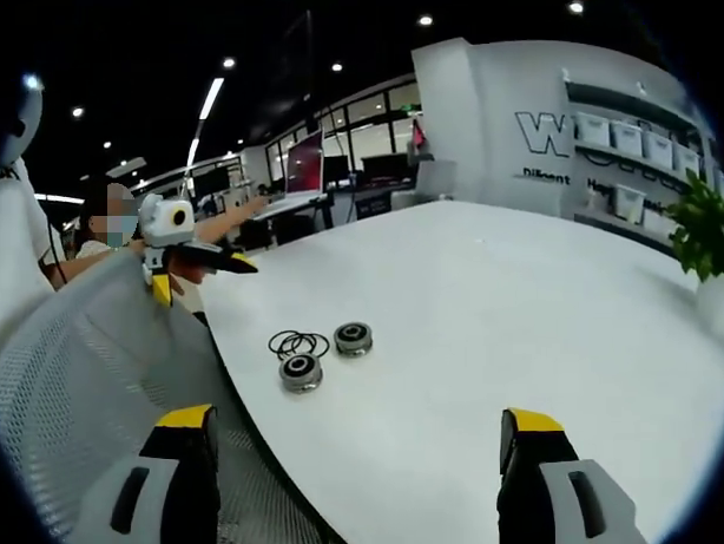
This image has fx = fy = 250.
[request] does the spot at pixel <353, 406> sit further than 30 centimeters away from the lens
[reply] no
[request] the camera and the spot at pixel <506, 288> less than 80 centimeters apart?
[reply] yes
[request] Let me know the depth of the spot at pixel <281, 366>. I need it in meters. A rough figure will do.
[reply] I'd estimate 0.22 meters.
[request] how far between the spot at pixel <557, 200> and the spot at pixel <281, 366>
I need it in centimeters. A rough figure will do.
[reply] It comes to 158 centimeters.
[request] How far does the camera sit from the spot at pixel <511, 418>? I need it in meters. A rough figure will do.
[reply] Depth: 0.08 meters.
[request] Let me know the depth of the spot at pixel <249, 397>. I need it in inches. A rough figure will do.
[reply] 8 inches or so.
